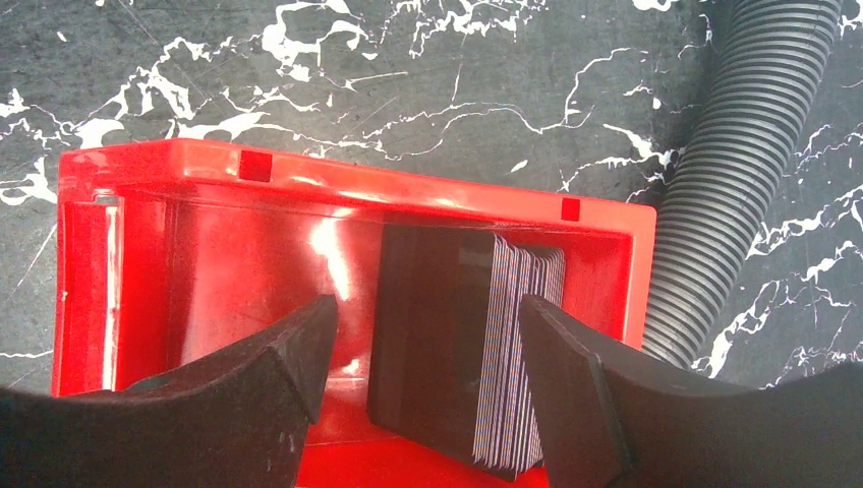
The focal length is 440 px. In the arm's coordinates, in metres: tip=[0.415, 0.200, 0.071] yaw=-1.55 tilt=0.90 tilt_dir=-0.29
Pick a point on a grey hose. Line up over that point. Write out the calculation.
Grey hose: pixel (729, 170)
Spot straight below the gripper: (394, 292)
Gap right in the image ≈ 0.160 m
Gap up in the image ≈ 0.054 m
Image right, in the arm's axes = (cos(yaw), sin(yaw)) = (cos(-1.55), sin(-1.55)) = (0.021, -1.000)
Image up, in the arm's axes = (-sin(yaw), cos(yaw)) = (1.000, 0.021)
Move = gap right × image right + gap up × image up = 0.160 × (0.021, -1.000) + 0.054 × (1.000, 0.021) = (0.057, -0.159) m
New position = tip + move = (0.415, 0.200) + (0.057, -0.159) = (0.472, 0.041) m
Length of the move = √(0.057² + (-0.159)²) = 0.169 m
Already lined up (within 0.02 m)? 0.169 ≥ 0.02, so no
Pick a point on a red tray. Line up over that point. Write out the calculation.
Red tray: pixel (214, 231)
Spot straight below the gripper: (394, 292)
Gap right in the image ≈ -0.068 m
Gap up in the image ≈ 0.026 m
Image right, in the arm's axes = (cos(yaw), sin(yaw)) = (cos(-1.55), sin(-1.55)) = (0.021, -1.000)
Image up, in the arm's axes = (-sin(yaw), cos(yaw)) = (1.000, 0.021)
Move = gap right × image right + gap up × image up = -0.068 × (0.021, -1.000) + 0.026 × (1.000, 0.021) = (0.025, 0.069) m
New position = tip + move = (0.415, 0.200) + (0.025, 0.069) = (0.440, 0.269) m
Length of the move = √(0.025² + 0.069²) = 0.073 m
Already lined up (within 0.02 m)? 0.073 ≥ 0.02, so no
